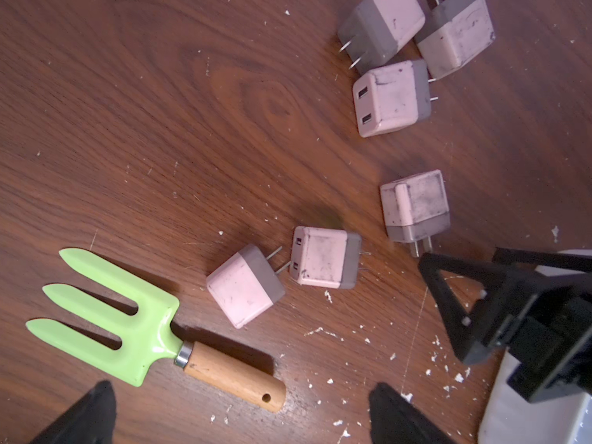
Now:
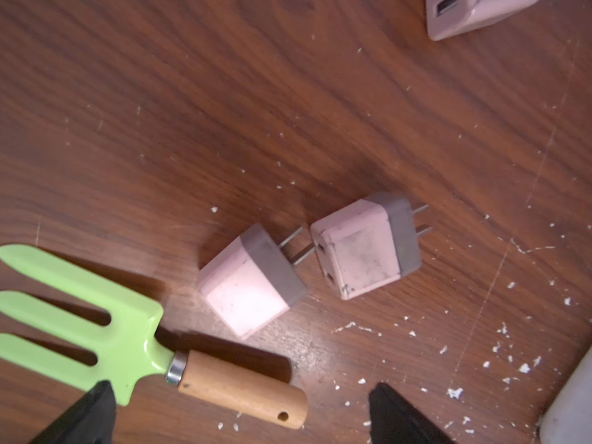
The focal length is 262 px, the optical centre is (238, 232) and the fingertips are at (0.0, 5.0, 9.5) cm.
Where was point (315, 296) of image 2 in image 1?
[292, 304]
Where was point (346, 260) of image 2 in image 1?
[312, 252]
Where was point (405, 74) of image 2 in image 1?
[347, 154]
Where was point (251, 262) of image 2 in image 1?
[246, 266]
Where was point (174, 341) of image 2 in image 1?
[183, 333]
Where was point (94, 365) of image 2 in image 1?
[118, 349]
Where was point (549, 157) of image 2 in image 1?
[450, 215]
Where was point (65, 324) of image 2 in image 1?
[100, 313]
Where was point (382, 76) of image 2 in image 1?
[333, 155]
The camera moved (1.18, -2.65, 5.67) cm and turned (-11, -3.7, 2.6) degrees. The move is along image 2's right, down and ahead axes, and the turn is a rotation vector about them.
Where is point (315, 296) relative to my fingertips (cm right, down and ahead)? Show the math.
Same point in image 1: (292, 304)
Lens distortion: small
Without the rotation = (292, 304) rotated by (11, 3.7, -2.6) degrees = (310, 250)
Parallax in y = 250 − 296 = -46 px
Pixels from centre = 250 − 232 = 18 px
Depth = (focal length × move down − pixels from centre × move ahead) ÷ parallax = (262 × (-2.65) − 18 × 5.67) ÷ (-46) = (-694.3 − 102.06) ÷ (-46) = -796.36 ÷ (-46) = 17.3 cm
Right of the camera ≈ 5.0 cm
Down from the camera ≈ 3.9 cm
Offset = (right, down, depth) − fingertips = (5.0, 3.9, 17.3) − (0.0, 5.0, 9.5) = (5.0, -1.1, 7.8) cm
Between the fingers? no
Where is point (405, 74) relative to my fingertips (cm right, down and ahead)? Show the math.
Same point in image 1: (347, 154)
Lens distortion: small
Without the rotation = (347, 154) rotated by (11, 3.7, -2.6) degrees = (372, 86)
Parallax in x = 372 − 405 = -33 px
Pixels from centre = 372 − 238 = 134 px
Depth = (focal length × move right − pixels from centre × move ahead) ÷ parallax = (262 × 1.18 − 134 × 5.67) ÷ (-33) = (309.16 − 759.78) ÷ (-33) = -450.62 ÷ (-33) = 13.7 cm
Right of the camera ≈ 8.7 cm
Down from the camera ≈ -7.8 cm
Offset = (right, down, depth) − fingertips = (8.7, -7.8, 13.7) − (0.0, 5.0, 9.5) = (8.7, -12.8, 4.2) cm
Between the fingers? no
